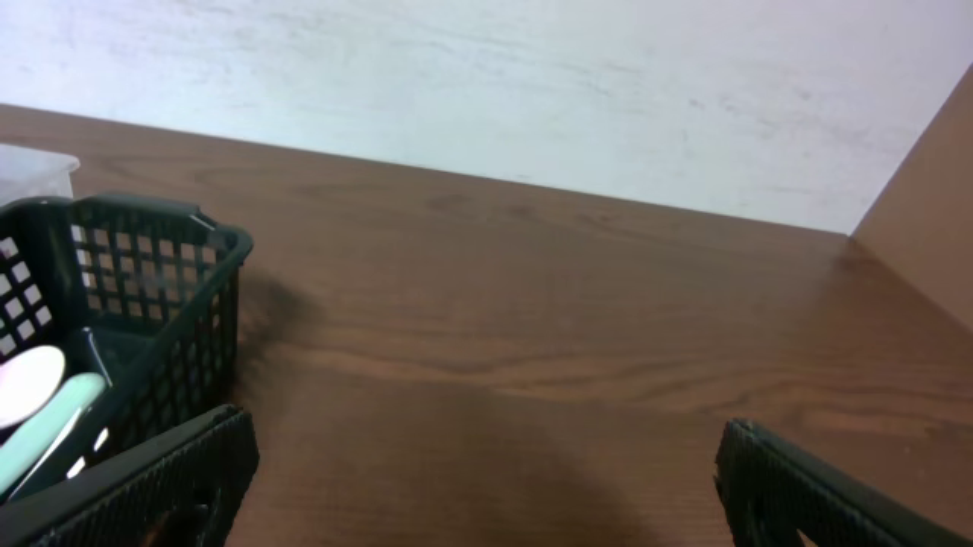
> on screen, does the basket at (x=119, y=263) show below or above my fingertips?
above
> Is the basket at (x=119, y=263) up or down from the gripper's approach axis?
down
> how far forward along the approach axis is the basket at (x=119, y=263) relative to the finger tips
18.8 cm
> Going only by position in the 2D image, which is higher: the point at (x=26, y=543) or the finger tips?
the finger tips
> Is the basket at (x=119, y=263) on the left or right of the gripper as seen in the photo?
left
